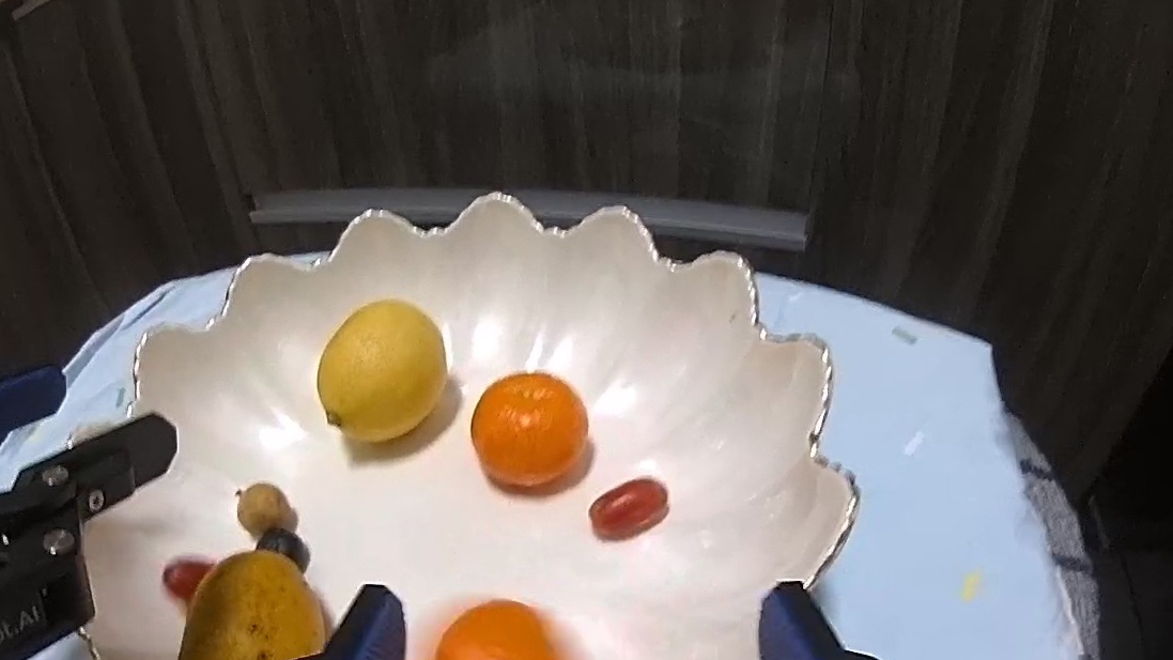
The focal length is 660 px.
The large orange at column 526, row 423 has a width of 44 mm.
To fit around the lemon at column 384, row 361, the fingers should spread 51 mm.
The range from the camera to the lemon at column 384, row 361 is 252 mm.
